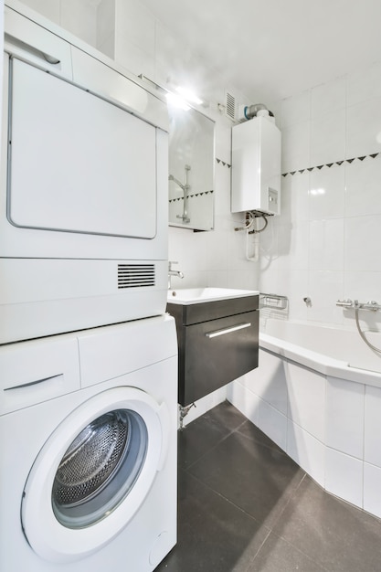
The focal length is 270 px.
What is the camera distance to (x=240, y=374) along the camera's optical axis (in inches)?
57.4

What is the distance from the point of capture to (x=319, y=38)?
1757 millimetres

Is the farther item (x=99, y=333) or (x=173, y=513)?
(x=173, y=513)

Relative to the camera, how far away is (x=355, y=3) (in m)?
1.51

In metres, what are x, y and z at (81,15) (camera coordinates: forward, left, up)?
(1.40, 0.56, 1.39)

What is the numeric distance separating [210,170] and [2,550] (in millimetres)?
2026

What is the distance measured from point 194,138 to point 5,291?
1.64 metres

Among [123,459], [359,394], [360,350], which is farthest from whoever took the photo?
[360,350]

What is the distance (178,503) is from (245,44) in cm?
269

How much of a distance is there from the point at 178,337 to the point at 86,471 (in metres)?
0.55

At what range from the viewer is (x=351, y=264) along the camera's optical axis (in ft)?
6.88

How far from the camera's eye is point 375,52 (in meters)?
1.87

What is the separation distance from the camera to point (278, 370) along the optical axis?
5.37 ft

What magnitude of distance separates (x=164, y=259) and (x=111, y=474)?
0.75 m

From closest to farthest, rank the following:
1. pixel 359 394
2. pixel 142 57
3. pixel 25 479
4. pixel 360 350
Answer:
pixel 25 479 < pixel 359 394 < pixel 142 57 < pixel 360 350

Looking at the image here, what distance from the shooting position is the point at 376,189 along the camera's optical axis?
1.97 metres

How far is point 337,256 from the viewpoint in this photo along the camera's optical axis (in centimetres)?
216

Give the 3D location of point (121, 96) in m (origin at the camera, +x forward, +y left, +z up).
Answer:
(0.86, 0.22, 0.60)

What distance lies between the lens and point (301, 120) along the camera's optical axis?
228 cm

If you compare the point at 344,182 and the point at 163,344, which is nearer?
the point at 163,344

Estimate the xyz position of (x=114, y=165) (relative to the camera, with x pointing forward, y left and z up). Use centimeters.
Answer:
(85, 24, 37)

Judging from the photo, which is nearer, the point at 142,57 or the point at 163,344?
the point at 163,344

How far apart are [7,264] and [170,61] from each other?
5.72 ft
